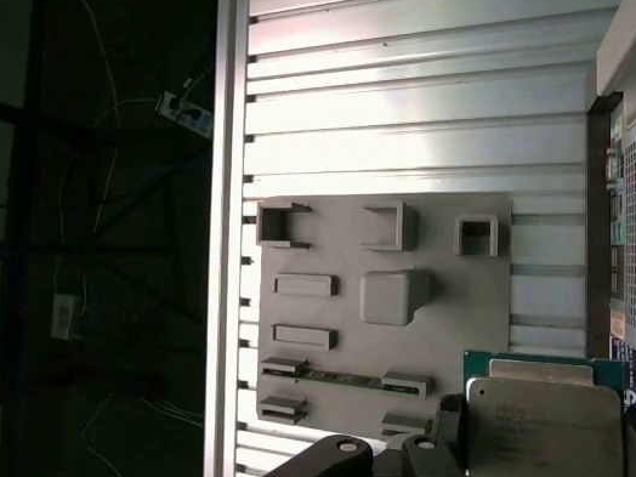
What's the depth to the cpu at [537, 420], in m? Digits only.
0.15
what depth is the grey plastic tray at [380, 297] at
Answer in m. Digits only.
0.24
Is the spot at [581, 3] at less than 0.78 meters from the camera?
Yes.
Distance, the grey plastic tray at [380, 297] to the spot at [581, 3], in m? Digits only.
0.25
